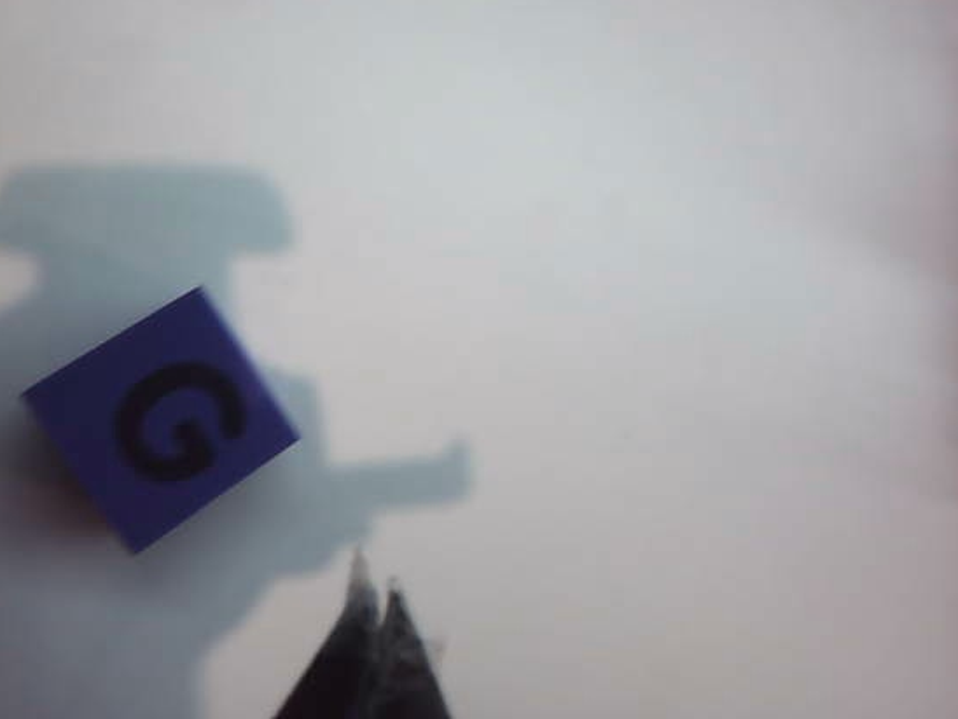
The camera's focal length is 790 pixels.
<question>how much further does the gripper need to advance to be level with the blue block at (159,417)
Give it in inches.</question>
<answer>I'd say 3.8 in.</answer>
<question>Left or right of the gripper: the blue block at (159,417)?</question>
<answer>Should be left.</answer>
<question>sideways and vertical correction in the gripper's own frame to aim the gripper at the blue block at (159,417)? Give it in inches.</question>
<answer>It's 2.7 in to the left and 2.1 in down in the gripper's frame.</answer>
